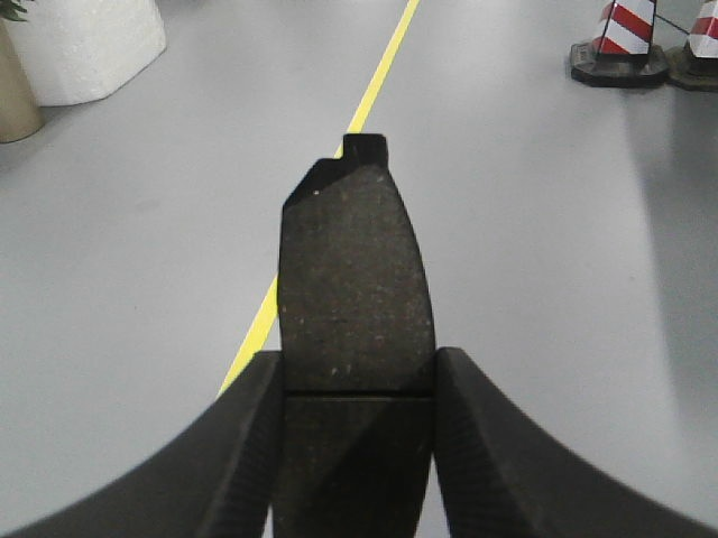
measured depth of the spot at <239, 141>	2.2 m
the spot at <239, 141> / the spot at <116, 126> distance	0.6 m
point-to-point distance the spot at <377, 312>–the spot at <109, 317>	1.6 m
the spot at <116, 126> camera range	2.3 m
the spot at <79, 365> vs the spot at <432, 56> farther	the spot at <432, 56>
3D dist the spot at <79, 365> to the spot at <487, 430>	1.5 m
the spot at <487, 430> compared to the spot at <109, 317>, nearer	the spot at <487, 430>
